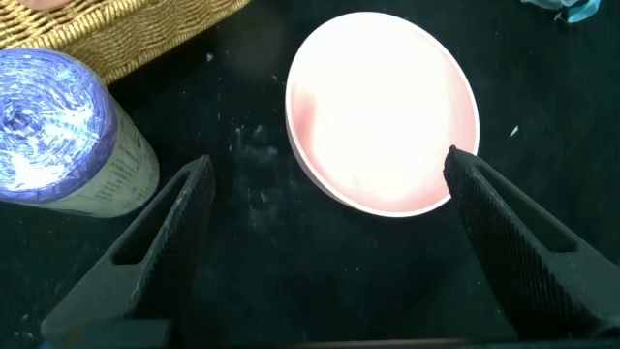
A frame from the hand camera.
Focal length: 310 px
closest to lens, the purple cap at x=44, y=115 or the point at x=616, y=141: The purple cap at x=44, y=115
closest to lens, the point at x=82, y=19 or the point at x=463, y=121: The point at x=82, y=19
closest to lens, the point at x=257, y=272 or the point at x=493, y=92: The point at x=257, y=272
the point at x=313, y=112 depth estimate: 26 centimeters
